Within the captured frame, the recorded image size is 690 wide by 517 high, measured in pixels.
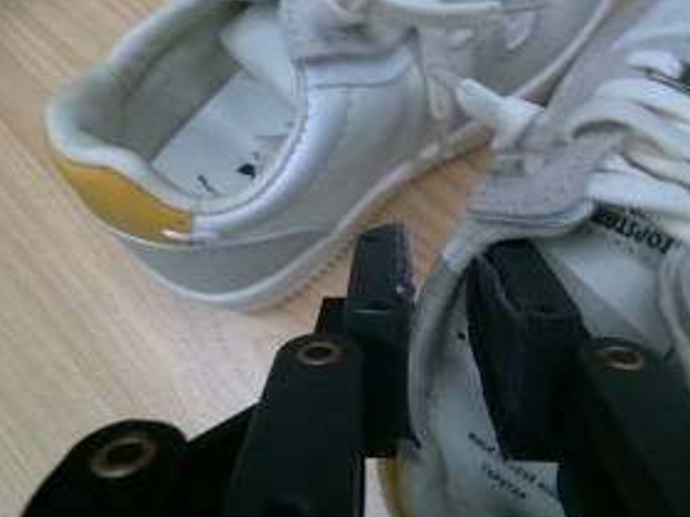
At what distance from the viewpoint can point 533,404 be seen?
0.239ft

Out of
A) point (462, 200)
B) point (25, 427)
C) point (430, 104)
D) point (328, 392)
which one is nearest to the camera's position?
point (328, 392)

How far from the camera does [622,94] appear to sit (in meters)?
0.080

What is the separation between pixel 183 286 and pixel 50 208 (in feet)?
0.283

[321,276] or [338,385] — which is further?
[321,276]

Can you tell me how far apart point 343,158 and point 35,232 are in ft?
0.437

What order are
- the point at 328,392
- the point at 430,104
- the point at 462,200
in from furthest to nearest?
the point at 462,200 > the point at 430,104 > the point at 328,392

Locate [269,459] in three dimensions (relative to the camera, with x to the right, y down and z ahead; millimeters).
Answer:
(-7, 20, 55)

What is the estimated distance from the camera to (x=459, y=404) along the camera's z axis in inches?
3.47

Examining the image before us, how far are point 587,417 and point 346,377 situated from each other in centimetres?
3.0

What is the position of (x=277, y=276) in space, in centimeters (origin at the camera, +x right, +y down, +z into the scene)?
(-1.7, 0.5, 14.1)

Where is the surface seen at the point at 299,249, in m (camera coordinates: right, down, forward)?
(-0.011, -0.002, 0.136)

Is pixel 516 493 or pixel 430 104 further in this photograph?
pixel 430 104

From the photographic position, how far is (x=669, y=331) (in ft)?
0.243

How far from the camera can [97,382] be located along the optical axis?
0.175 metres

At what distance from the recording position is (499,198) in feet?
0.260

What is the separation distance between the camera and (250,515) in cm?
4.8

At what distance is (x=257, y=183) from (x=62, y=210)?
0.114m

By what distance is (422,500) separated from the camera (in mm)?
86

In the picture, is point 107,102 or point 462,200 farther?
point 462,200

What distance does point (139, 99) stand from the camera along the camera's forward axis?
0.140 metres

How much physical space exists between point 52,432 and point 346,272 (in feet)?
0.343

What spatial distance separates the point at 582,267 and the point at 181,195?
0.077 meters
